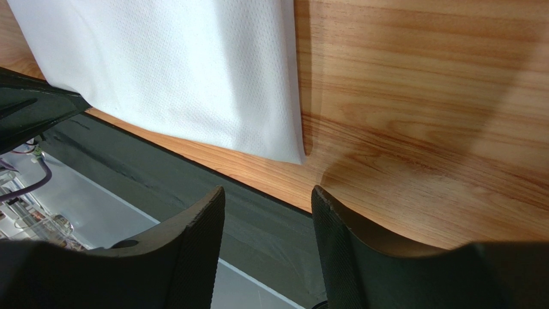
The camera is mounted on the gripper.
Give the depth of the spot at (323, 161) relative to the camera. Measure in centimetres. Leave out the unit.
14.1
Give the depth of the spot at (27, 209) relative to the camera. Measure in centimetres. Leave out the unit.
110.3
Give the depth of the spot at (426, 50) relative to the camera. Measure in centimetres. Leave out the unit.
9.0
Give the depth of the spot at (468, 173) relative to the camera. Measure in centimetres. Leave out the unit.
10.6
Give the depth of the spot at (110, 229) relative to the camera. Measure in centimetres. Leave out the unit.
47.2
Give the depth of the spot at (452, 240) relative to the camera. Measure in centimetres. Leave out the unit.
12.7
